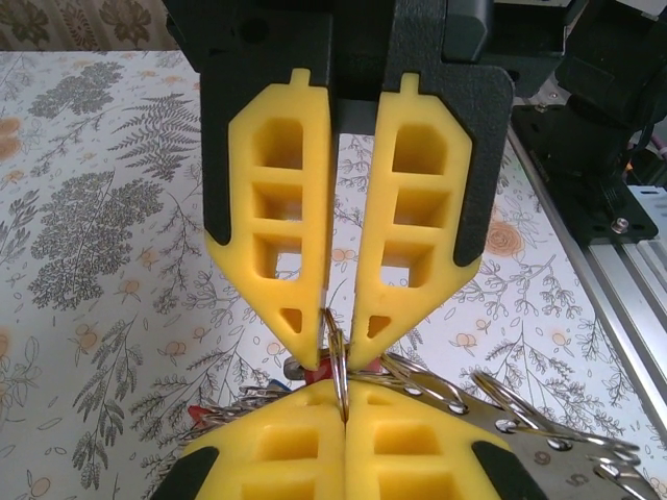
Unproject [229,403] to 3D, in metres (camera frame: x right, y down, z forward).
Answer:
(-0.068, 0.097, 0.257)

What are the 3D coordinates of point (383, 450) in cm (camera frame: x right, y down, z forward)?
(0.8, 3.6, 7.3)

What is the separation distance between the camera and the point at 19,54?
53.6cm

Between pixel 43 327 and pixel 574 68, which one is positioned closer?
pixel 43 327

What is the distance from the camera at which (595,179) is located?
1.230ft

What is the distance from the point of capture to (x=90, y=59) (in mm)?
531

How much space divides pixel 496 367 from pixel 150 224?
0.980ft

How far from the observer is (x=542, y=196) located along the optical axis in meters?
0.38

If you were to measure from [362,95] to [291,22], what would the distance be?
33mm

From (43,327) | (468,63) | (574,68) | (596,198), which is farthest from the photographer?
(596,198)

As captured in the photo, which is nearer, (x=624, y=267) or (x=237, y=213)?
(x=237, y=213)

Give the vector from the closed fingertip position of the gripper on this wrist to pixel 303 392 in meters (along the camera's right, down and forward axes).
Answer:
(-0.009, -0.005, -0.010)

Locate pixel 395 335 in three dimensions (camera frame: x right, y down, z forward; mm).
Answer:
(13, 19, 90)

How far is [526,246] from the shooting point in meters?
0.34

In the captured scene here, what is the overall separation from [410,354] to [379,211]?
21.5 centimetres

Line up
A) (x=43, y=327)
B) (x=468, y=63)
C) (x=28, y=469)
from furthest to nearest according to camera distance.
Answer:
(x=43, y=327)
(x=28, y=469)
(x=468, y=63)

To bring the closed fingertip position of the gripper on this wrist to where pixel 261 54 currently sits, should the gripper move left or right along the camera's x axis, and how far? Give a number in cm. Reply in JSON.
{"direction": "left", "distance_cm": 1.7}

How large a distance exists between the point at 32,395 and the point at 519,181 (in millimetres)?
428

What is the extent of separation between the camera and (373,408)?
2.97 inches

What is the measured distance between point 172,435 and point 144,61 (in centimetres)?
48.5

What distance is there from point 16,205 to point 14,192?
0.02 metres

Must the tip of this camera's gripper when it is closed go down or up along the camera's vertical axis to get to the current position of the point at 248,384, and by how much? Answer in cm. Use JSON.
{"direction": "down", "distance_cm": 5.3}

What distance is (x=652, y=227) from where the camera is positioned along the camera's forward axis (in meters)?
0.35

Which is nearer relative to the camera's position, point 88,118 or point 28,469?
point 28,469

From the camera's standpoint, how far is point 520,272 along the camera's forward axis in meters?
0.33

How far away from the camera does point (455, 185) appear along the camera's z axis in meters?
0.08

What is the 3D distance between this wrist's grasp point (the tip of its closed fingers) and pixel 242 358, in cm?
19.8
